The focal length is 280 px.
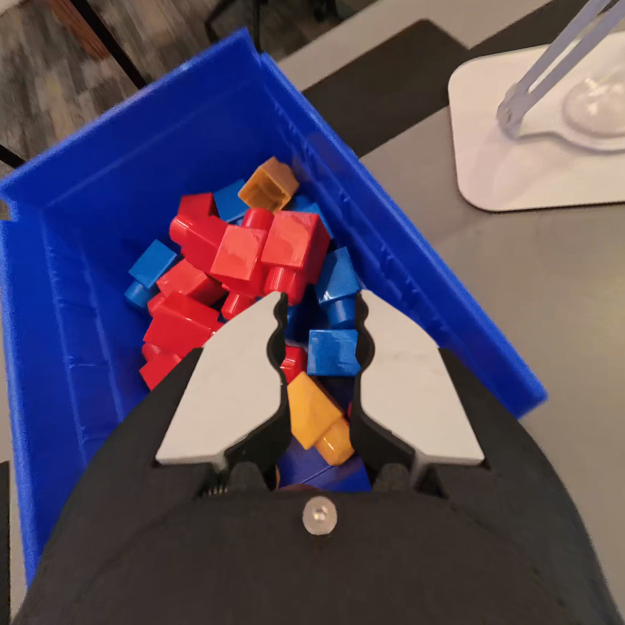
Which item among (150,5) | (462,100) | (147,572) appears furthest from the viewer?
(150,5)

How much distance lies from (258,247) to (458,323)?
12.8cm

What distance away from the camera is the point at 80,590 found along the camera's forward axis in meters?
0.044

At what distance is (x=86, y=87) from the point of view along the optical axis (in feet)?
5.879

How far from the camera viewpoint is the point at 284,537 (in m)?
0.046

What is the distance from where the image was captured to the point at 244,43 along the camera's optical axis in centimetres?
20.3

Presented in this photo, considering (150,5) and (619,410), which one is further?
(150,5)

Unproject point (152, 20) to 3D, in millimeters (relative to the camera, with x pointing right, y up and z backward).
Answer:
(-1010, 1847, -1865)

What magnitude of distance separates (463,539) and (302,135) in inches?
8.53

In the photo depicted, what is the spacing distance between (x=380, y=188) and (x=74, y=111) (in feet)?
7.968

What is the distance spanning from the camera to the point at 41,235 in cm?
21.8

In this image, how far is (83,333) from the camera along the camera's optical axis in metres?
0.199

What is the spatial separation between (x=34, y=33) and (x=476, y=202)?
348.0 centimetres

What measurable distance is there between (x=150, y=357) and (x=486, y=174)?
0.308 metres

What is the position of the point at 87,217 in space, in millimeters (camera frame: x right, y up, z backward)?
(-190, 80, -249)

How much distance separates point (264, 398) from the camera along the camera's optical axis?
0.246 ft

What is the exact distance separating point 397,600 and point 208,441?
46 mm

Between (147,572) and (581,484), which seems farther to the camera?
(581,484)

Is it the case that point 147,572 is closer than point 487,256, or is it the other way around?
point 147,572

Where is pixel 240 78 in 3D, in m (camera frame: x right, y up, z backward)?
(-0.054, 0.175, -0.218)

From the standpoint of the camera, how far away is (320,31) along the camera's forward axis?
1.471m

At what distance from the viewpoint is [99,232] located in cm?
26.1

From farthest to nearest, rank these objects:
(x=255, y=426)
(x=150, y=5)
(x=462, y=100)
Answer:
(x=150, y=5), (x=462, y=100), (x=255, y=426)
